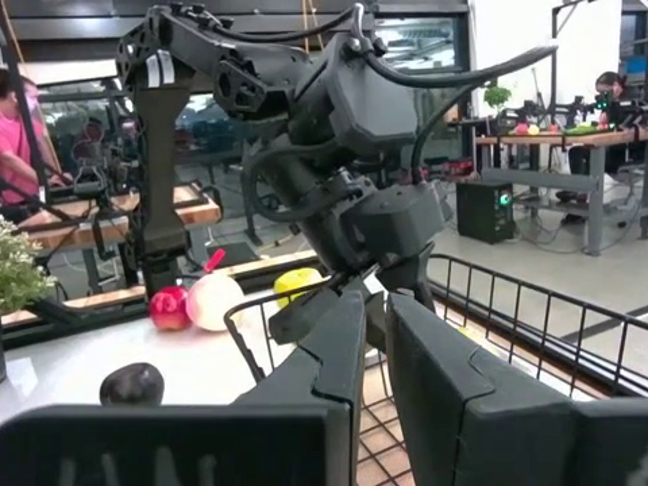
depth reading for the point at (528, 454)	4 cm
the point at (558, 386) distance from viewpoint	40 cm
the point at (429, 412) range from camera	7 cm
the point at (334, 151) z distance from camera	30 cm
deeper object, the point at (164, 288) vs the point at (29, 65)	the point at (29, 65)
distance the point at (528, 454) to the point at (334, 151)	27 cm
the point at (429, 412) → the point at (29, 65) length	456 cm
